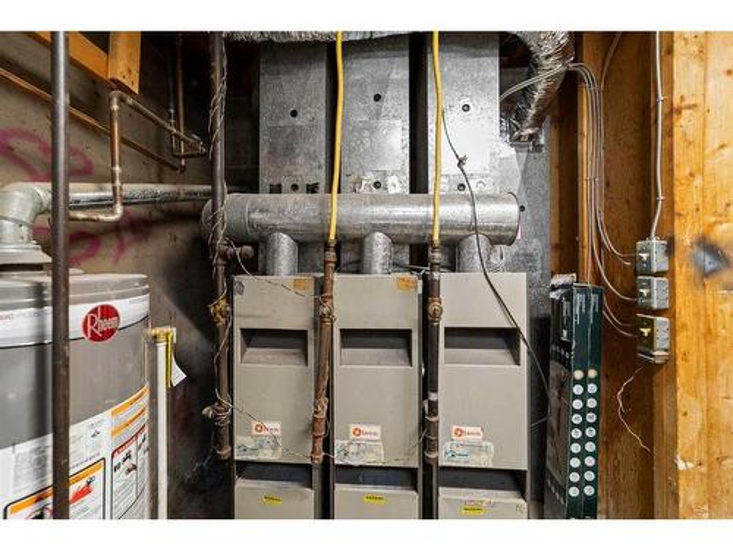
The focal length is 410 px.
Operator: For my depth test, please say which of the flexible hose seen at (437,140) and the white pvc pipe seen at (161,427) is the farther object.
Robot: the flexible hose
Operator: Which is more close to camera, point (462,339) or point (543,258)?
Robot: point (462,339)
Operator: How far away from the viewer does point (411,313) sit? Use m.
Robot: approximately 1.53 m
Operator: In this picture, how far from the camera is point (296,357)? Use m.
Robot: approximately 1.61 m
Operator: The white pvc pipe seen at (161,427) and the flexible hose seen at (437,140): distance? Use m.
Robot: approximately 1.30 m
Operator: Can you estimate how far point (462,339) is from point (411,313)? Use m.
Robot: approximately 0.27 m
